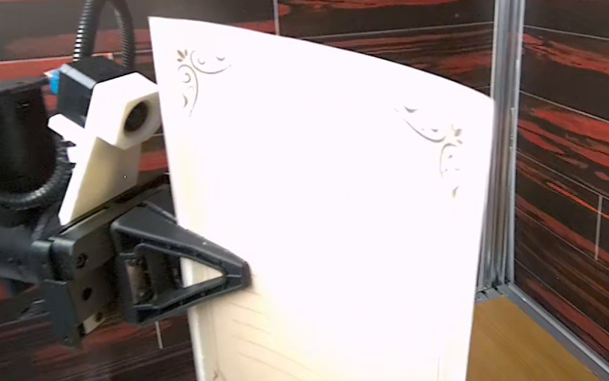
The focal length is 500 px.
i need the depth for the spot at pixel 268,309
Approx. 31.5 centimetres
The spot at pixel 85,97 — depth?
Approx. 29.1 centimetres
Is the spot at pixel 113,133 located more distant from the camera compared to the spot at pixel 504,283? Write 1 for yes and 0 for no.
0
